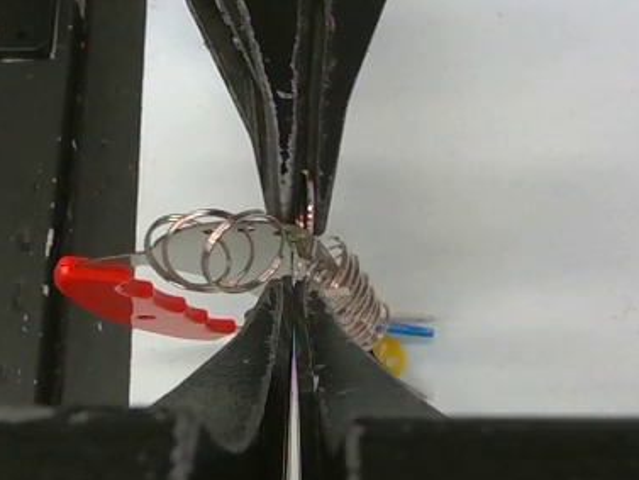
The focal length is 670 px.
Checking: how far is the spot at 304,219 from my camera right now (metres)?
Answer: 0.168
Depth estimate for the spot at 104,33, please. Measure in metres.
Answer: 0.381
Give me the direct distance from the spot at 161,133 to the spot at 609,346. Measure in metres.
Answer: 0.260
